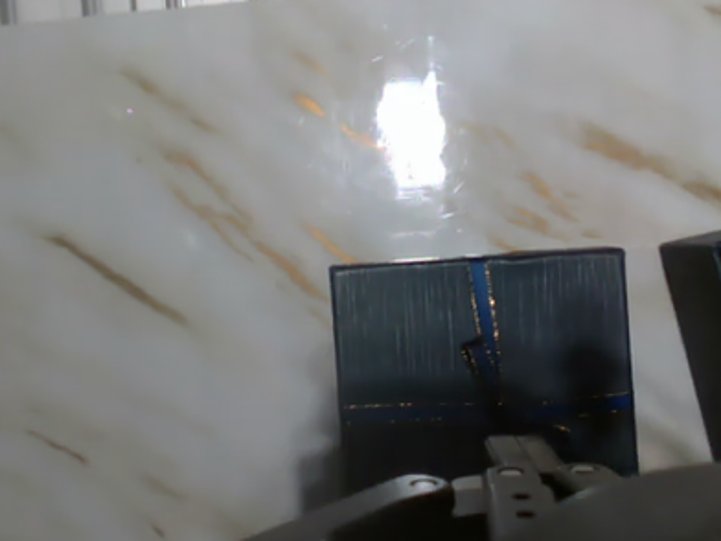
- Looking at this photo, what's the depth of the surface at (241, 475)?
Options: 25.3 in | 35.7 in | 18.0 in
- 18.0 in
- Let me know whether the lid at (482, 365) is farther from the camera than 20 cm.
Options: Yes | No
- Yes
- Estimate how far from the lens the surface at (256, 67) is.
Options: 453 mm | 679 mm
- 453 mm
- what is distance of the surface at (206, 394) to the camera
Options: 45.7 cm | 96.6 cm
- 45.7 cm
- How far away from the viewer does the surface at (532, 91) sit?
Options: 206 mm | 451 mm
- 451 mm
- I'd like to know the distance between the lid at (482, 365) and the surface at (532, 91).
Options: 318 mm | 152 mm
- 152 mm
